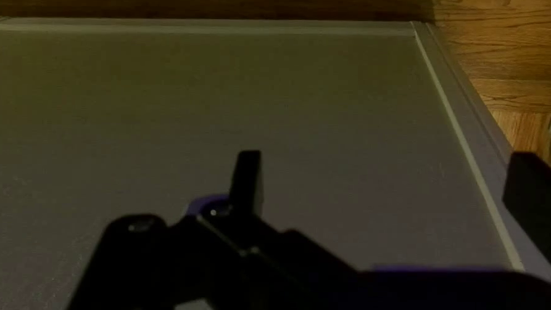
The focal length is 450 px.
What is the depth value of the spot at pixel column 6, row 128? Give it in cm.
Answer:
73.5
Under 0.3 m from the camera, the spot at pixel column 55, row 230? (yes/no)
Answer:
No
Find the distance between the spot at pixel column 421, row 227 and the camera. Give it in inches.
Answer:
18.7
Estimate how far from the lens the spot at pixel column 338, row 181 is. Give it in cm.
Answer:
56.1
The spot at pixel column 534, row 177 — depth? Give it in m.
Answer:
0.138
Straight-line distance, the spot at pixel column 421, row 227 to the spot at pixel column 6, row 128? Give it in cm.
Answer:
64.3
